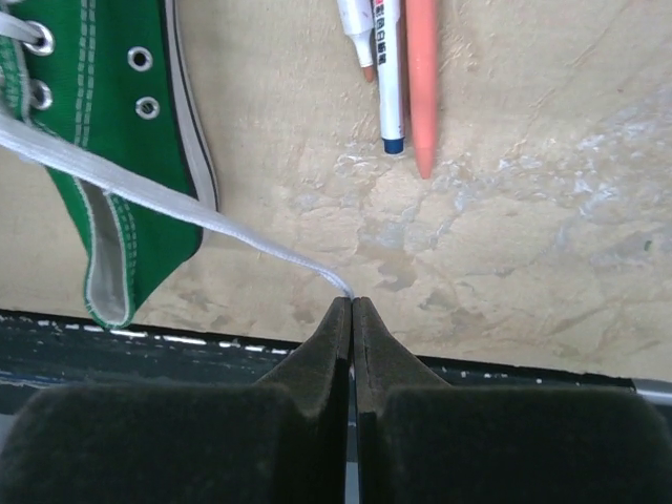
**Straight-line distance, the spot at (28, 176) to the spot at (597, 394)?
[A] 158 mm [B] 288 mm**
B

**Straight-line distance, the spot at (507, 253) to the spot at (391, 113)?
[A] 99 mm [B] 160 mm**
A

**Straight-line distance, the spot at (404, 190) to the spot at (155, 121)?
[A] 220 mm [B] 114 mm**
B

